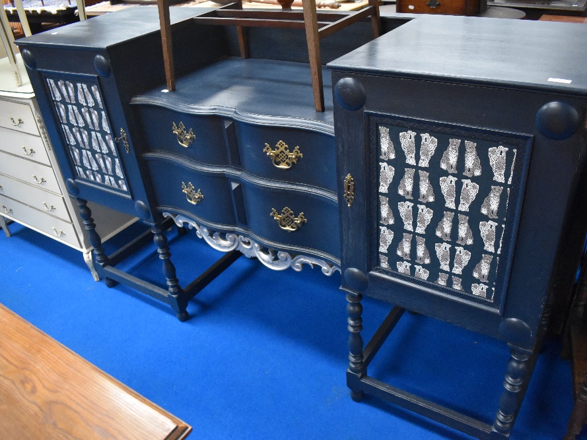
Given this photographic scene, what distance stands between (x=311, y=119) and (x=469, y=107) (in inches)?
18.2

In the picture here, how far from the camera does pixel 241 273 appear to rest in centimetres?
245

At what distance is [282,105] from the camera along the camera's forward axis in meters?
1.49

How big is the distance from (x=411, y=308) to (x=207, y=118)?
2.72ft

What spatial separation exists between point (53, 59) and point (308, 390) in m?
1.48

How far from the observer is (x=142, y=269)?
2555 millimetres

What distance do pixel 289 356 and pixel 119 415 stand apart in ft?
3.49

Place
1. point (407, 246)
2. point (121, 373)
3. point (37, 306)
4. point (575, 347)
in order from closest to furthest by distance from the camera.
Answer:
1. point (407, 246)
2. point (575, 347)
3. point (121, 373)
4. point (37, 306)

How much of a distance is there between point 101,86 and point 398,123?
107 cm

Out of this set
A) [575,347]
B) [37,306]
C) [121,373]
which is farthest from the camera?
[37,306]

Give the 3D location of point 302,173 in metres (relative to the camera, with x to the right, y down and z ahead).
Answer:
(0.03, -0.14, 1.48)

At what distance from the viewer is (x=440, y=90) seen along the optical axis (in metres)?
1.06

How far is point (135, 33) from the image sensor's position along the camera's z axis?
1727 mm

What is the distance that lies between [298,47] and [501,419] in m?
1.38

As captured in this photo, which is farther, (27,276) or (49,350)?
(27,276)

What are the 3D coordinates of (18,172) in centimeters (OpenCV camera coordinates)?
(-131, -23, 247)

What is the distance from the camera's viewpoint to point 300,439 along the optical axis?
1.66m

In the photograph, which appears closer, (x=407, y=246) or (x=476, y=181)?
(x=476, y=181)

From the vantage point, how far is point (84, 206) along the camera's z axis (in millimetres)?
2262

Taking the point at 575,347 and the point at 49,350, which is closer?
the point at 49,350

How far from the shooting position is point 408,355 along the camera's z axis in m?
1.92

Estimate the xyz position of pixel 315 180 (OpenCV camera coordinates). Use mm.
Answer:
(65, -114, 1469)

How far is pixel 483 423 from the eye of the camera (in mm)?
1534
